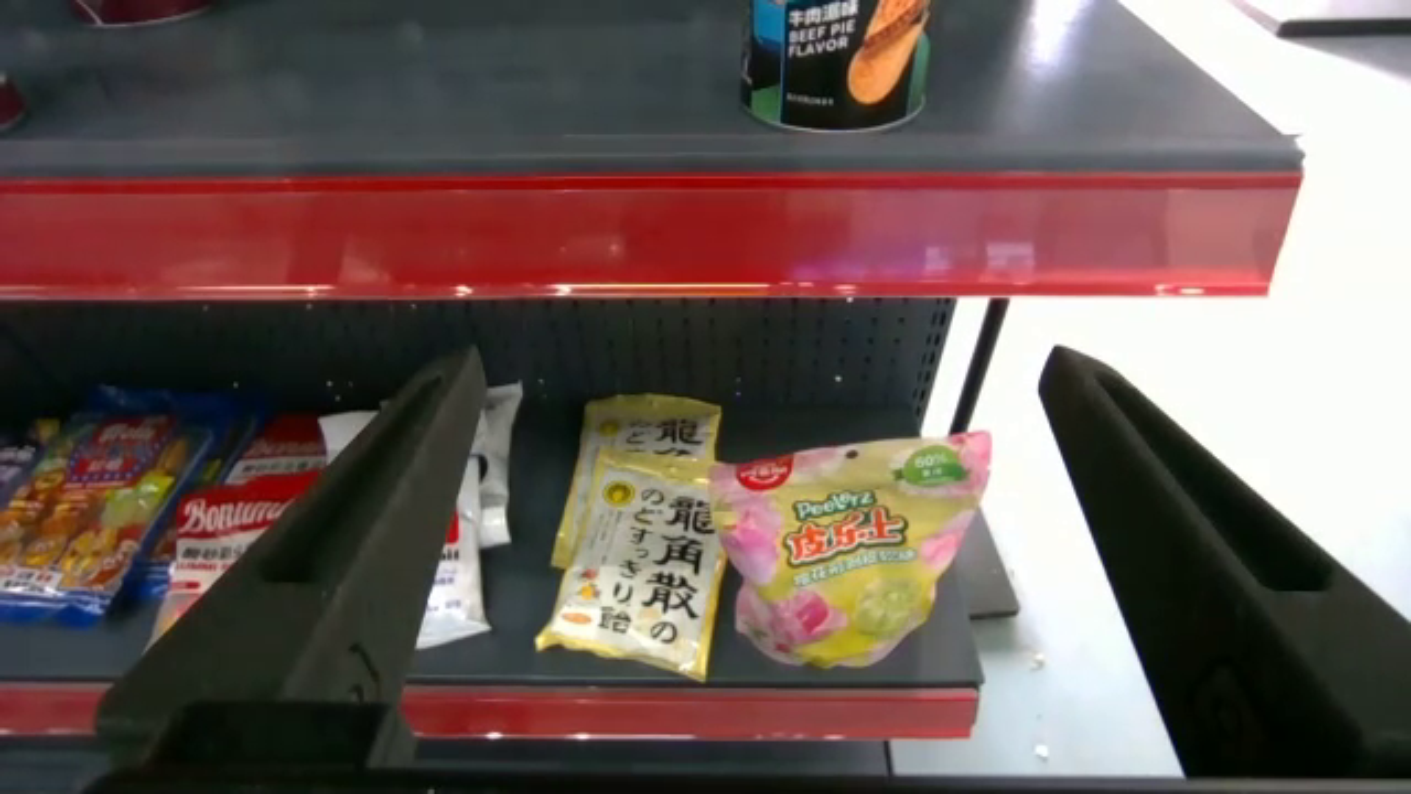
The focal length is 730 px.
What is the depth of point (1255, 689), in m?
0.075
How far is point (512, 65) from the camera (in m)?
0.302
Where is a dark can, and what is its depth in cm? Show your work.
Position in the image: (838, 62)
Endpoints: (741, 66), (927, 66)
Apparent span = 927 - 741 = 186 px
Real span ≈ 6.1 cm
Depth = focal length * real span / apparent span = 730 * 6.1 / 186 = 23.9 cm
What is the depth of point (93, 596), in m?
0.583
